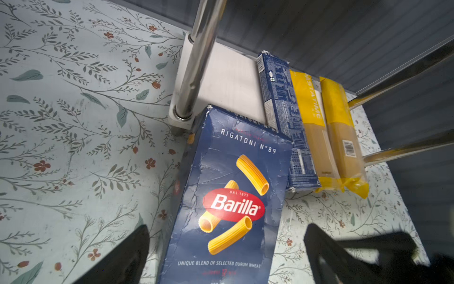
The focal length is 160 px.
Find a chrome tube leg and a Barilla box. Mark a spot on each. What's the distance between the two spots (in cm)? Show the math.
Chrome tube leg: pixel (199, 60), depth ≈ 16.5 cm
Barilla box: pixel (284, 120), depth ≈ 29.0 cm
Offset in the image plane ≈ 14.0 cm
Depth offset = 29.0 - 16.5 = 12.5 cm
Straight-line distance = √(offset in the image plane² + depth offset²) = √(14.0² + 12.5²) = 18.8 cm
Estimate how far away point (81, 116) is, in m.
0.245
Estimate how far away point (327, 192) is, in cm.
41.7
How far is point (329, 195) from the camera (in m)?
0.418
